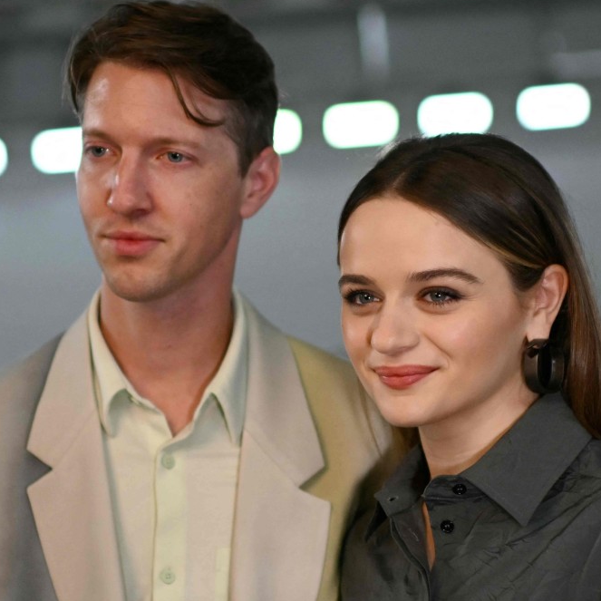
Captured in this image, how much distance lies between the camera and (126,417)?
6.58 feet

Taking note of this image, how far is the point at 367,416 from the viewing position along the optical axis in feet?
6.80

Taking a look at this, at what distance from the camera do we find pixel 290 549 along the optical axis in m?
1.91

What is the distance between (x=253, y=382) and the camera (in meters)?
2.05

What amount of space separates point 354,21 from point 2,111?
6.61 ft

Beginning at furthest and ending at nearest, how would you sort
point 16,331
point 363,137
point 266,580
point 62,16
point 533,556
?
point 16,331 → point 363,137 → point 62,16 → point 266,580 → point 533,556

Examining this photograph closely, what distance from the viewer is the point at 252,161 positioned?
2146mm

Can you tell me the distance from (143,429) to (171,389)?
0.11m

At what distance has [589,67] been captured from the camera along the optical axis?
247 inches

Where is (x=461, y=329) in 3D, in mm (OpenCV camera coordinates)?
(230, 41, 1655)

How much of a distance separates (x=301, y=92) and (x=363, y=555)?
4650mm

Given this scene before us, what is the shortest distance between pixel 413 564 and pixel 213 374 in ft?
1.83

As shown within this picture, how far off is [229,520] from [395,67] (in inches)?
180

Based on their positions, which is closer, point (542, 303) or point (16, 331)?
point (542, 303)

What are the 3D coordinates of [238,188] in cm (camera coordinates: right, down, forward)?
(-11, -20, 211)

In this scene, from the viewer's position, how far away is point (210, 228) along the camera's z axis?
2.03m

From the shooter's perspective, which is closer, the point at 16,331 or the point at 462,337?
the point at 462,337

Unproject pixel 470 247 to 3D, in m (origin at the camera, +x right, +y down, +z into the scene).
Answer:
(0.24, -0.08, 1.67)

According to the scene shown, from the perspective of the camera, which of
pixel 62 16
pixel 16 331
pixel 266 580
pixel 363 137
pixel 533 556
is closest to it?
pixel 533 556

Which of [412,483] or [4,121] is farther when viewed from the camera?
[4,121]

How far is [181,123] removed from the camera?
197 cm

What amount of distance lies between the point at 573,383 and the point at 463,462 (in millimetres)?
210

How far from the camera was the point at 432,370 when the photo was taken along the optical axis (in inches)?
66.1
